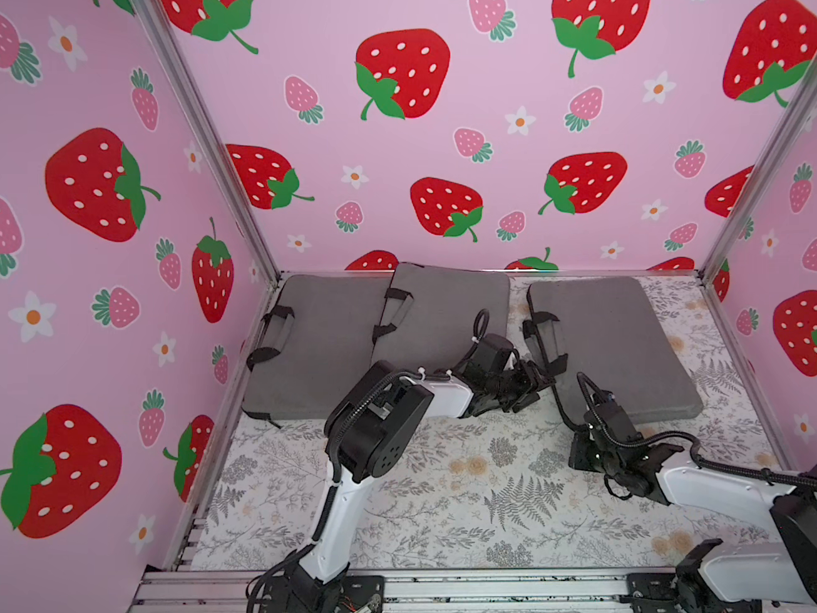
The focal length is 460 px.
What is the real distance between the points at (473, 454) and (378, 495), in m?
0.20
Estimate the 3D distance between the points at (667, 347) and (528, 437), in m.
0.40
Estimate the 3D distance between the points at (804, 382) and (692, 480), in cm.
51.4
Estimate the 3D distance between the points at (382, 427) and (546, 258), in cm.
80.2
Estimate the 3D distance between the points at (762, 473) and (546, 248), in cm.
80.3
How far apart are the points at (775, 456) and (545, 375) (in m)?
0.49
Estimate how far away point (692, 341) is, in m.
1.10
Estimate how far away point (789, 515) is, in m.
0.45
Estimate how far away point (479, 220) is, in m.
1.15
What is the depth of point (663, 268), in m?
1.28
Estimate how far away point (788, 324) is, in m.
0.96
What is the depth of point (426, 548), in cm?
81.0
